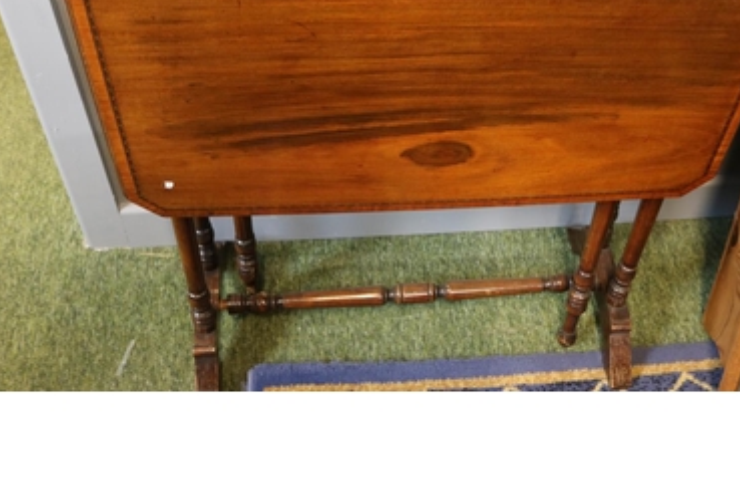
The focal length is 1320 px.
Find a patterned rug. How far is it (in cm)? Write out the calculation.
Position in the image: (506, 372)
Edge pixels: (249, 380), (718, 368)
Span in pixels = sqrt((718 - 249)^2 + (380 - 368)^2) = 469 px
Actual span: about 53.1 cm
Depth = focal length * actual span / span in pixels = 1320 * 53.1 / 469 = 149.4 cm
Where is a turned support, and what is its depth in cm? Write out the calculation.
Position in the image: (388, 296)
Edge pixels: (219, 304), (564, 284)
Span in pixels = sqrt((564 - 219)^2 + (304 - 284)^2) = 346 px
Actual span: about 39.2 cm
Depth = focal length * actual span / span in pixels = 1320 * 39.2 / 346 = 149.5 cm
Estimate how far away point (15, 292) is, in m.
1.56
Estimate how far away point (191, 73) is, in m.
1.17
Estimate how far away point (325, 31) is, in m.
1.15
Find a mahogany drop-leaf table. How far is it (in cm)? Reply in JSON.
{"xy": [420, 51], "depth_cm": 116.9}
